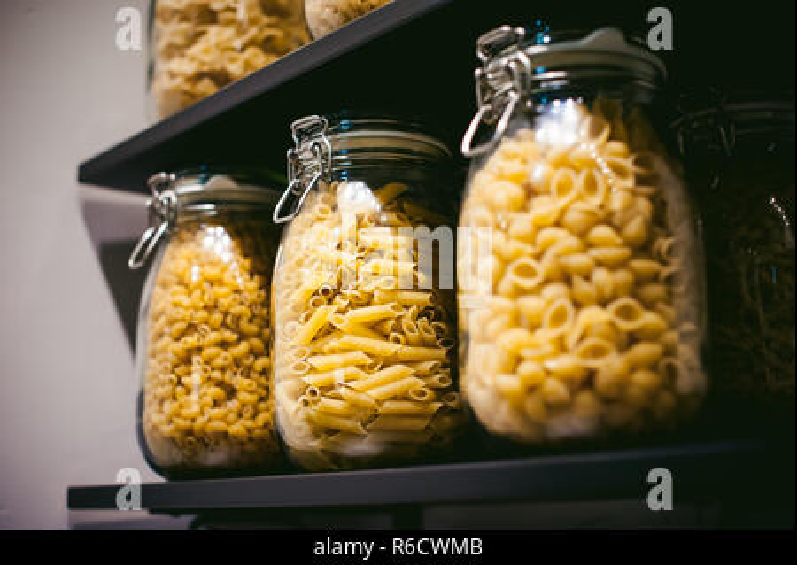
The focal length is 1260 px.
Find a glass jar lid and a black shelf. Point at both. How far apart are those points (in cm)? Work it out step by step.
Glass jar lid: at (548, 71), depth ≈ 68.3 cm
Black shelf: at (479, 479), depth ≈ 63.9 cm
Offset in the image plane ≈ 21.7 cm
Depth offset = 68.3 − 63.9 = 4.4 cm
Distance = √(offset in the image plane² + depth offset²) = √(21.7² + 4.4²) = 22.1 cm
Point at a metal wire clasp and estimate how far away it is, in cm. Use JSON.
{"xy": [496, 85], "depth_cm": 70.3}
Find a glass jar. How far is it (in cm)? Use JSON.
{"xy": [574, 247], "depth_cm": 63.4}
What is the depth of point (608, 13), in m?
0.70
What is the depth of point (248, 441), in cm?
83.8
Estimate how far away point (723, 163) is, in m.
0.71
